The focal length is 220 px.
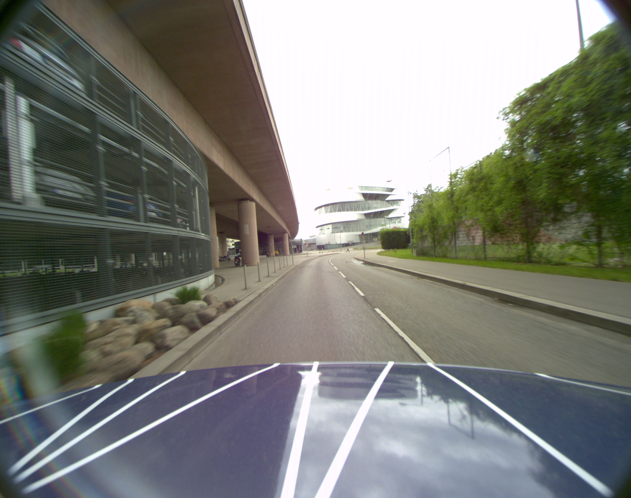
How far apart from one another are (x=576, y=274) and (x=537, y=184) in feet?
14.0

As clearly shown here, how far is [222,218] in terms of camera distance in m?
52.4

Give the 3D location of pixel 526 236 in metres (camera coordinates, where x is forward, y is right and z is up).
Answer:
(10.44, 9.90, 0.71)

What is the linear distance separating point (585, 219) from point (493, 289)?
543 cm

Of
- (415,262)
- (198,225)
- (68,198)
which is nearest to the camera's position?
(68,198)

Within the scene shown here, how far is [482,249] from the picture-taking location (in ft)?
43.3

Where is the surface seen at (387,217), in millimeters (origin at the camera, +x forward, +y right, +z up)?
(54530, 17421, 8335)

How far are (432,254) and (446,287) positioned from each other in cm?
1194

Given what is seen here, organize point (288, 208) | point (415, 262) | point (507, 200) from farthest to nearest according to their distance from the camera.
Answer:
point (288, 208)
point (415, 262)
point (507, 200)

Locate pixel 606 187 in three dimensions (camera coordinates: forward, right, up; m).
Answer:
(7.44, 9.73, 2.14)

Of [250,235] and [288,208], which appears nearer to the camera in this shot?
[250,235]

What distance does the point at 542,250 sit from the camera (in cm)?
1017

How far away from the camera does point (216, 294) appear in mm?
8869

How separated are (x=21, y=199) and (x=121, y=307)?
8.99ft

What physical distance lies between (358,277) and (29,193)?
463 inches

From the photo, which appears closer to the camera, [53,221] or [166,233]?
[53,221]

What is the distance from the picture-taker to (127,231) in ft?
18.5

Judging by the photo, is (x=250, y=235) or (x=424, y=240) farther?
(x=250, y=235)

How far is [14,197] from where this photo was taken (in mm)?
3638

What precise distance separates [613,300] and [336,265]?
17646mm

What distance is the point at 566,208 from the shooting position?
8871 millimetres

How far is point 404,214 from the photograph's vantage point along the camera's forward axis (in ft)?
142

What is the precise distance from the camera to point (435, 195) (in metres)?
21.4
